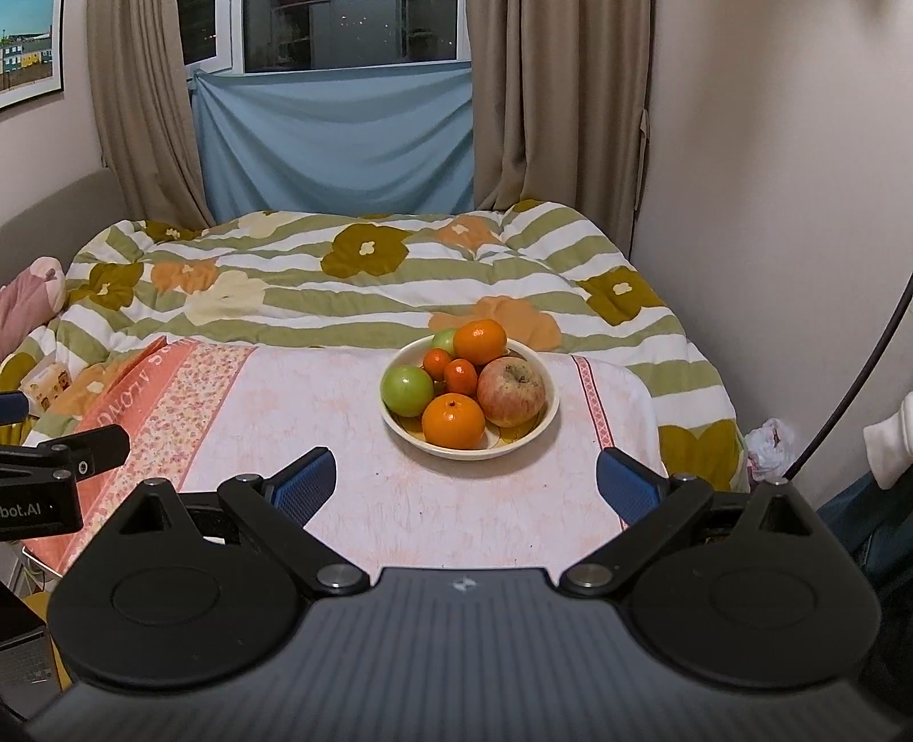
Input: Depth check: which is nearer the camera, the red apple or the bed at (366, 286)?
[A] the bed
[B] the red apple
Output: B
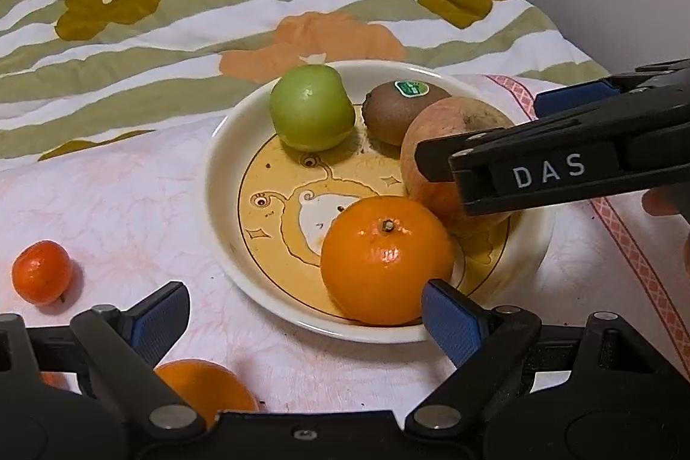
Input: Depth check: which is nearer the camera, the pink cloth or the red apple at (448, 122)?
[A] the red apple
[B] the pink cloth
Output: A
